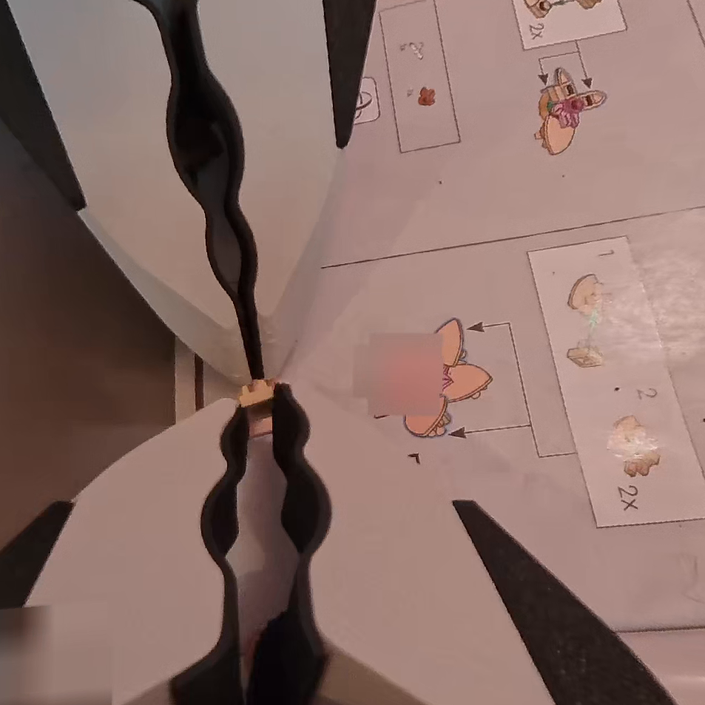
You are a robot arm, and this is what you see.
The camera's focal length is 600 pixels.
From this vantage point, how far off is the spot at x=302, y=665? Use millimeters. 66 mm
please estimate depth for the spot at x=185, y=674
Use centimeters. 6.1 cm
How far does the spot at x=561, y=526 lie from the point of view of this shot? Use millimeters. 137 mm
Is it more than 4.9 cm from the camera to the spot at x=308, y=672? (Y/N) Y
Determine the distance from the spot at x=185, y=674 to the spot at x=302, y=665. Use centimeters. 1.4 cm
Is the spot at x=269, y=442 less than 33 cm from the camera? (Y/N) Y
